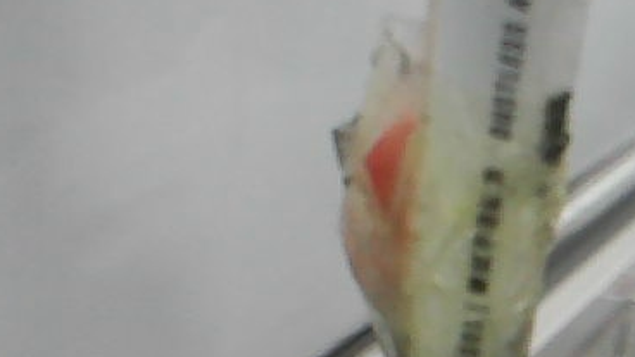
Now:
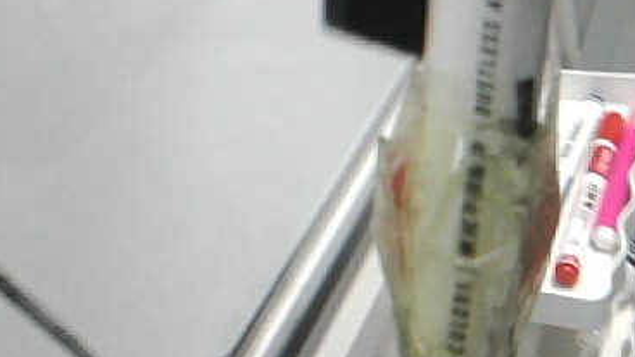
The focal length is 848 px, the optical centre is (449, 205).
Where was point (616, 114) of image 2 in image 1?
out of view
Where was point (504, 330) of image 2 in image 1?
moved
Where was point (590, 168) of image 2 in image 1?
out of view
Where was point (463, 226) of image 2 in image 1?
moved
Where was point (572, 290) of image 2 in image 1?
out of view
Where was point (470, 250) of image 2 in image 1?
moved
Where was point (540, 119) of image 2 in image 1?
moved
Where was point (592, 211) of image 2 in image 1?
out of view
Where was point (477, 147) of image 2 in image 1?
moved
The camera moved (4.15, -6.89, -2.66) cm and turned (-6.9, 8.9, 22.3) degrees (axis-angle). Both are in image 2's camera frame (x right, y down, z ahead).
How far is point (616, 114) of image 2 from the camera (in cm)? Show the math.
In image 1: out of view, so can't triangulate
Depth by eye ≈ 54.7 cm
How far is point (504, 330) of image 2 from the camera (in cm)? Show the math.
In image 1: it moved, so can't triangulate
Depth by eye ≈ 11.1 cm
